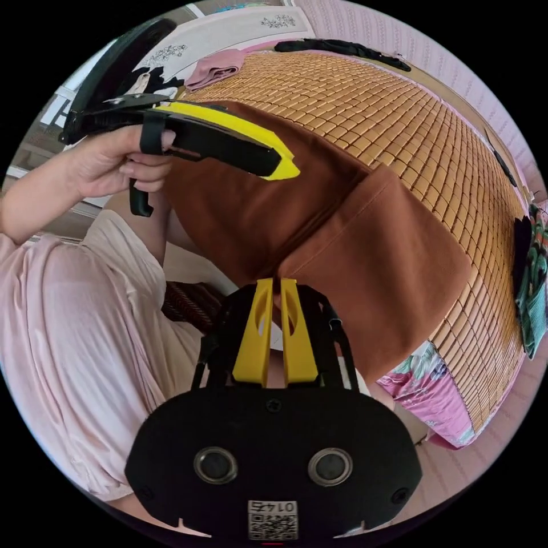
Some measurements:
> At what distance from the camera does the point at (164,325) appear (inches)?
7.3 inches
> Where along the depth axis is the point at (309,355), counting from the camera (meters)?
0.066 meters
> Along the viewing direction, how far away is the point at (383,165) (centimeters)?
11.6 centimeters
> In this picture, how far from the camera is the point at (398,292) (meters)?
0.131 meters
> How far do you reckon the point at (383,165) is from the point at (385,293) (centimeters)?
13.2 centimeters
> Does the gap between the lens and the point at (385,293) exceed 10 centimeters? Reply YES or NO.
YES
